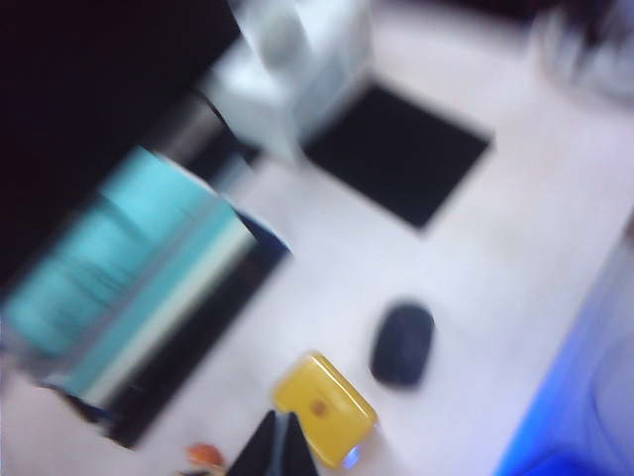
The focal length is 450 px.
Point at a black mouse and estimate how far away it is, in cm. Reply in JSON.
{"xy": [401, 344], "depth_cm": 50.1}
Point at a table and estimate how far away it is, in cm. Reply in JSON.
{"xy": [496, 257], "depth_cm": 54.5}
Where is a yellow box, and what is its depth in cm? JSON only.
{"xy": [325, 409], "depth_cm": 37.2}
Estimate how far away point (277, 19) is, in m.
0.52
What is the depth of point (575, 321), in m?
0.50
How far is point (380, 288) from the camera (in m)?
0.55
